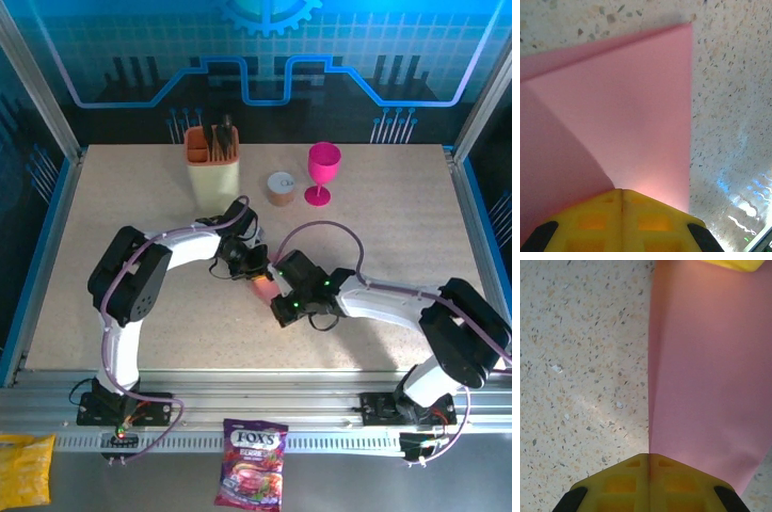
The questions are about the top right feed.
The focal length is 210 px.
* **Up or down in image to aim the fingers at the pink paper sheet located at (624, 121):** Up.
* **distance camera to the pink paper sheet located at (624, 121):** 0.085 m.
